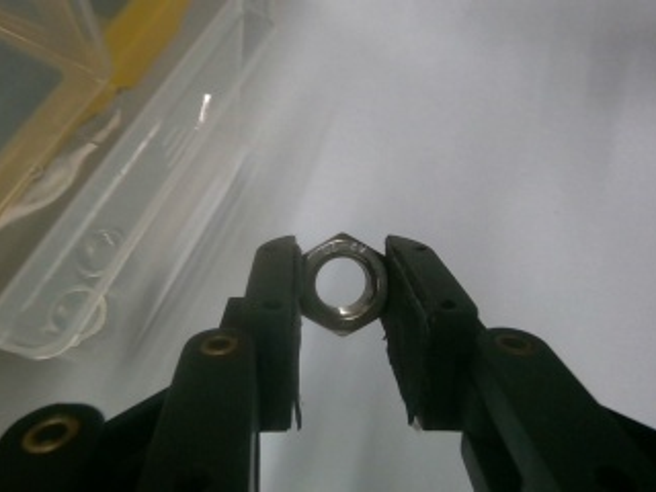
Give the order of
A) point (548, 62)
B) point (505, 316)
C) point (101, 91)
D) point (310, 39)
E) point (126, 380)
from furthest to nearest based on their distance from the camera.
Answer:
point (548, 62), point (310, 39), point (505, 316), point (101, 91), point (126, 380)

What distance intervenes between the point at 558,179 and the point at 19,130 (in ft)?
0.885

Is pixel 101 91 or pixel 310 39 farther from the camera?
pixel 310 39

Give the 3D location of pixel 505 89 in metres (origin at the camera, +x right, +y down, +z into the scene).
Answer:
(0.106, -0.094, 0.273)

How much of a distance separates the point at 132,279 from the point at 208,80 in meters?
0.115

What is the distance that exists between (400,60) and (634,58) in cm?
16.3

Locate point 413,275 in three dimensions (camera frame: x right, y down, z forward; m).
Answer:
(0.015, 0.005, 0.079)

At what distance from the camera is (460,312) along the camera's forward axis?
6.6 centimetres

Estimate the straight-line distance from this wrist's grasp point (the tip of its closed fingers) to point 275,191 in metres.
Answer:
0.114

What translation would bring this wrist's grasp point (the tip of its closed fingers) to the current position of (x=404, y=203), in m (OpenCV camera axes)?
(0.037, -0.029, 0.117)

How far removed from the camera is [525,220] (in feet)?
0.794

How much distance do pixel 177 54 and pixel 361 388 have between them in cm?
19.7

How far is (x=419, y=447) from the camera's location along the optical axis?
19.0 cm

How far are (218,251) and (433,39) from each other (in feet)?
0.619

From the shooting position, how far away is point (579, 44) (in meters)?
0.299

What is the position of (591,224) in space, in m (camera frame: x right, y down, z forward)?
(0.142, -0.012, 0.249)

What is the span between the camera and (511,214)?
242 millimetres

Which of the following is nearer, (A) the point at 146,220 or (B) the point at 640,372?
(A) the point at 146,220

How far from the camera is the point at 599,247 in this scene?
24.5cm

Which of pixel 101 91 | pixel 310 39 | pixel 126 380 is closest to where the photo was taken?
pixel 126 380

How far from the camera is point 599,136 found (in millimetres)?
274

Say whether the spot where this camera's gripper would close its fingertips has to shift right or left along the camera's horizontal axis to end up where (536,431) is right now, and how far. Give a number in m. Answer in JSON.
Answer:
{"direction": "right", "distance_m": 0.019}

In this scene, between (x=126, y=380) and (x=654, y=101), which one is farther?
(x=654, y=101)

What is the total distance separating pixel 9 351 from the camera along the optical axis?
0.170 metres

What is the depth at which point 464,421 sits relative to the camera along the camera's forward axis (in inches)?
2.64

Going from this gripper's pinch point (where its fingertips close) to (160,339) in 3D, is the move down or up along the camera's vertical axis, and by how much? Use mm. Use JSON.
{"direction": "down", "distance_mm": 32}

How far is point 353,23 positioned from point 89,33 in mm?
155
